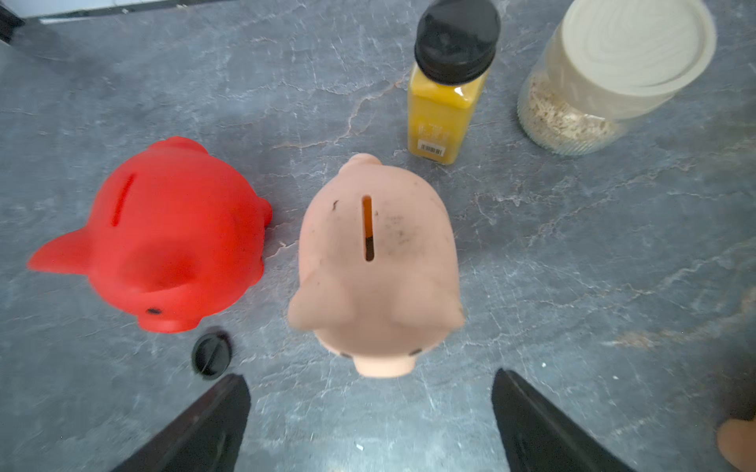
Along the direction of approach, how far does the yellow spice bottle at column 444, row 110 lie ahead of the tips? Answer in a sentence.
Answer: The approach-axis offset between the TCP and the yellow spice bottle at column 444, row 110 is 118 mm.
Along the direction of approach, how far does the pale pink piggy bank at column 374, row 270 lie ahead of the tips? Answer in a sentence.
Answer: The approach-axis offset between the TCP and the pale pink piggy bank at column 374, row 270 is 42 mm.
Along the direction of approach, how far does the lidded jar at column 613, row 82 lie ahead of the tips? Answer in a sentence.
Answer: The approach-axis offset between the TCP and the lidded jar at column 613, row 82 is 111 mm.
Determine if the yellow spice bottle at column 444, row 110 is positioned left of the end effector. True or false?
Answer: False
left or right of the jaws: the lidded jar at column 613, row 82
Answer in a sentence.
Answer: In this image, the lidded jar at column 613, row 82 sits on the gripper's right.
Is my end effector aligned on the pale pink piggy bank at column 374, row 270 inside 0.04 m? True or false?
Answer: True
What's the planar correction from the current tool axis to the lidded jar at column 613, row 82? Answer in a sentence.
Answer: The sideways and vertical offset from the gripper's axis to the lidded jar at column 613, row 82 is 138 mm right and 94 mm up.
